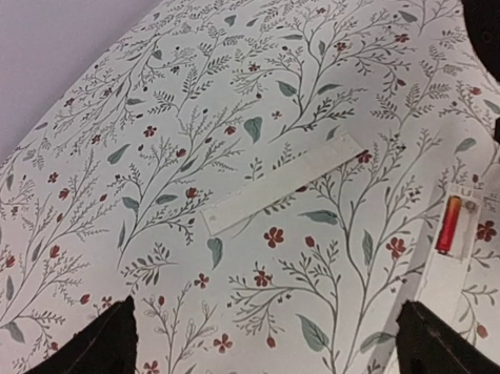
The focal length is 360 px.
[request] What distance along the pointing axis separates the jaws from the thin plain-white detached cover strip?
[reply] about 7.9 in
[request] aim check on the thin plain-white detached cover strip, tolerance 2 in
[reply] no
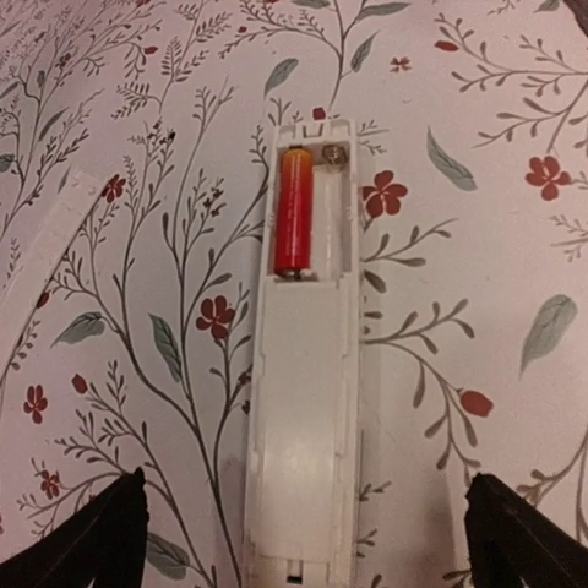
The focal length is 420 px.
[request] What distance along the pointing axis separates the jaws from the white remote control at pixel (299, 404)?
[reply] about 0.8 in
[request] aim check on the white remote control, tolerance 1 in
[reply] yes
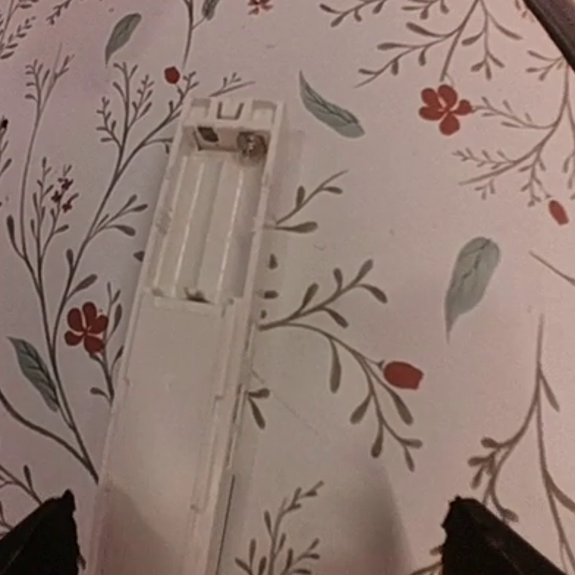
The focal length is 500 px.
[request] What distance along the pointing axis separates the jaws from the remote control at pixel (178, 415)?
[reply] about 0.9 in
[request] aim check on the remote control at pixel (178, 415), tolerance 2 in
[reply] yes
